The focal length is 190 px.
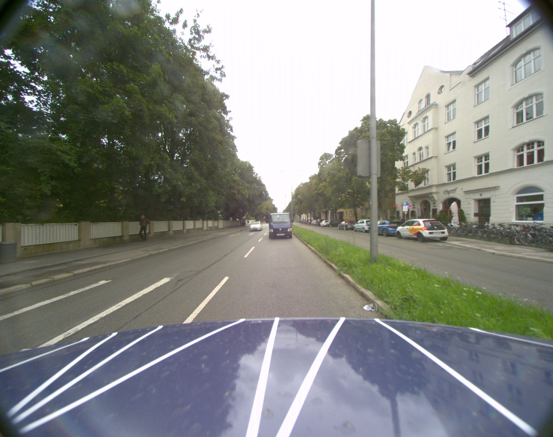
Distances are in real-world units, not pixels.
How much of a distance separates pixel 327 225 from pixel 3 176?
39457 millimetres

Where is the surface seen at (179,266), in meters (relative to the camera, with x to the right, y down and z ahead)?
(-3.81, 1.78, 7.50)

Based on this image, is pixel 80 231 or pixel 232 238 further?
pixel 232 238

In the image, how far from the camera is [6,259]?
6926 millimetres

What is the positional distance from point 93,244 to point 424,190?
33.3 m

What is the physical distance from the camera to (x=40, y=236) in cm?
861

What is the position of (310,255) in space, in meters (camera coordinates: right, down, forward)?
(1.46, 1.58, 8.70)

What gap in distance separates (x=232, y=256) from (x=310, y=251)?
3.84 m

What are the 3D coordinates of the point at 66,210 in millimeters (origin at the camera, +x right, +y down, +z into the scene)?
(-10390, -496, 9548)

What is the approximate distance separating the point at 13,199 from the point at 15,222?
0.94 meters

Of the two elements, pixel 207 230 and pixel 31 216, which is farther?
pixel 207 230

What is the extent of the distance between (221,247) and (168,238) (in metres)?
8.00

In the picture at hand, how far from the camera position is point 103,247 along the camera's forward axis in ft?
37.7

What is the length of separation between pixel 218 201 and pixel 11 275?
2484 centimetres

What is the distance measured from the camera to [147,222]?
13961 mm

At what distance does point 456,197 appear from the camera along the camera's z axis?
21.4 m

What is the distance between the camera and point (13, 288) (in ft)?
17.1

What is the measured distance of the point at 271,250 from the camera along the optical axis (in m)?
10.6

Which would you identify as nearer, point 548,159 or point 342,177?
point 548,159

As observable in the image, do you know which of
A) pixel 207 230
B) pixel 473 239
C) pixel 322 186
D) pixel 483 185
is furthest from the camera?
pixel 322 186

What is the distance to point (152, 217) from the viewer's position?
1620cm

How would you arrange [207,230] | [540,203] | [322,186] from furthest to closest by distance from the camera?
[322,186]
[207,230]
[540,203]

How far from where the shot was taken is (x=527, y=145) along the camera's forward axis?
50.8ft
